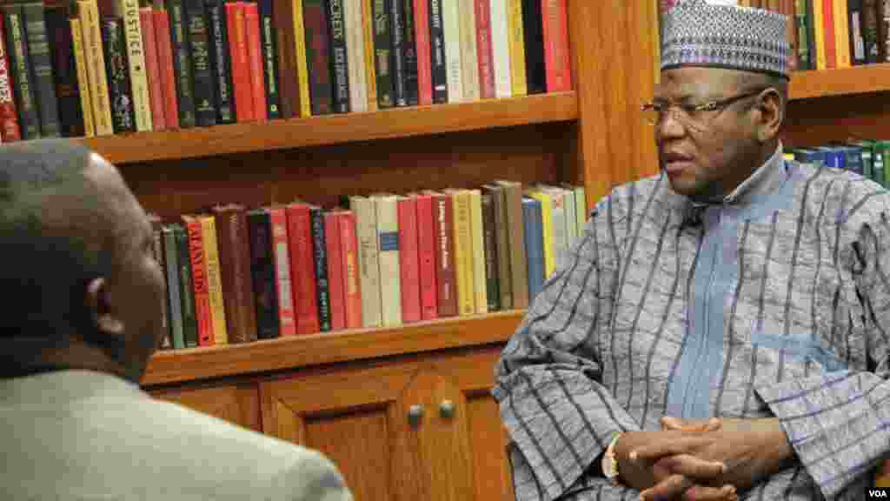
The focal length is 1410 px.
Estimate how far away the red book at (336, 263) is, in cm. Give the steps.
Edges: (331, 211), (338, 330)
Actual size ≈ 24.5 cm
Size in pixels = √((338 - 331)² + (330 - 211)²) = 119 px
Depth = focal length × actual size / size in pixels = 1410 × 24.5 / 119 = 290.3 cm
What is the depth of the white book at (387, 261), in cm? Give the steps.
Edges: (386, 196), (391, 326)
Actual size ≈ 26.8 cm
Size in pixels = √((391 - 386)² + (326 - 196)²) = 130 px
Depth = focal length × actual size / size in pixels = 1410 × 26.8 / 130 = 290.7 cm
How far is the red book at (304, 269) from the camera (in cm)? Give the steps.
Edges: (297, 204), (308, 333)
Actual size ≈ 26.5 cm
Size in pixels = √((308 - 297)² + (333 - 204)²) = 129 px
Depth = focal length × actual size / size in pixels = 1410 × 26.5 / 129 = 289.7 cm
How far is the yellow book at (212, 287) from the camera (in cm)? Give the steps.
Edges: (206, 216), (221, 344)
Actual size ≈ 26.0 cm
Size in pixels = √((221 - 206)² + (344 - 216)²) = 129 px
Depth = focal length × actual size / size in pixels = 1410 × 26.0 / 129 = 284.2 cm
